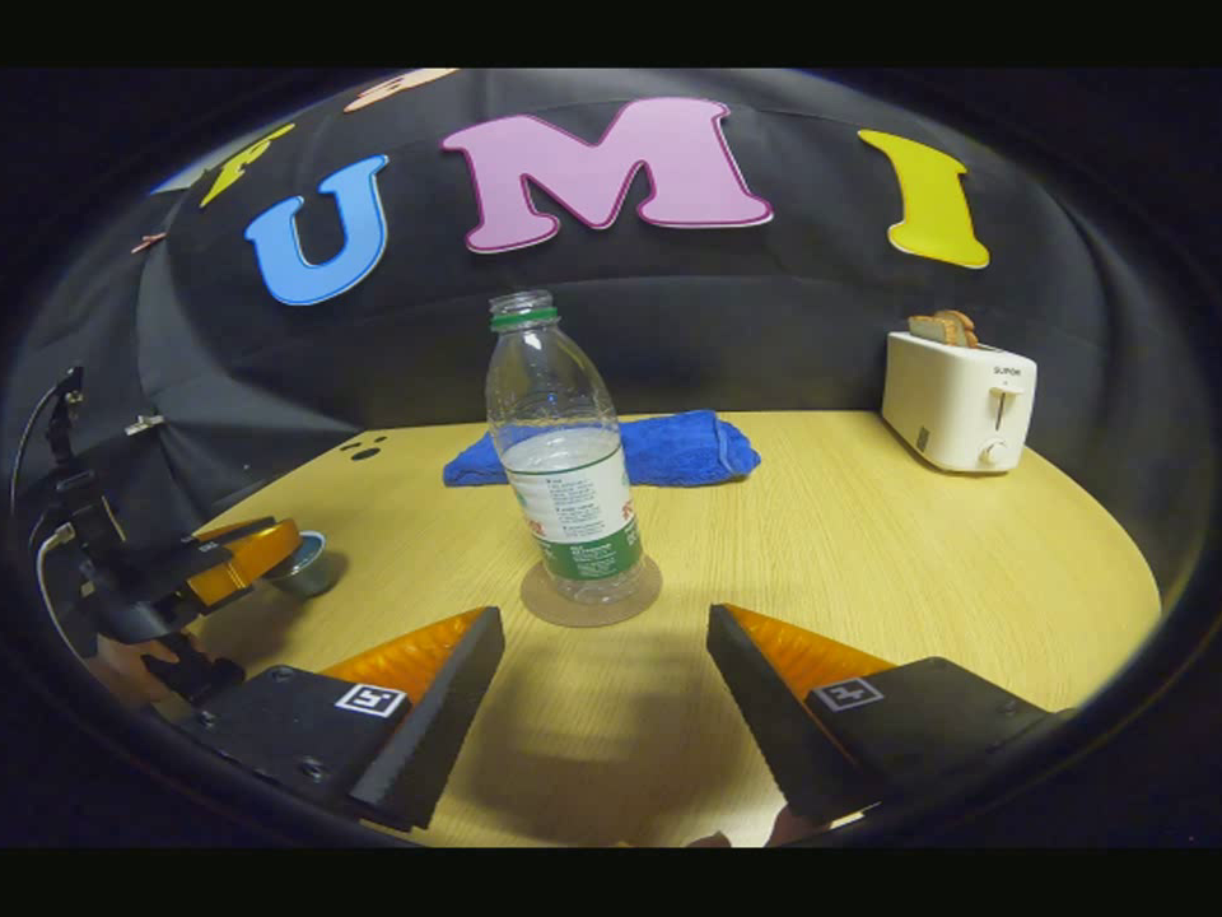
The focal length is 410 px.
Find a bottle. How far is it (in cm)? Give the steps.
Pixel: (563, 471)
Edge pixels: (504, 471), (618, 425)
Size in the image = sqrt((618 - 504)**2 + (471 - 425)**2) = 123 px
True size ~ 6.5 cm
Depth = focal length * true size / size in the image = 410 * 6.5 / 123 = 21.7 cm
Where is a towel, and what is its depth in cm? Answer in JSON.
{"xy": [676, 448], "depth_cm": 44.4}
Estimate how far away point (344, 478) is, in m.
0.546
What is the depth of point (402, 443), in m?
0.638
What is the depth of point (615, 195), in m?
0.373
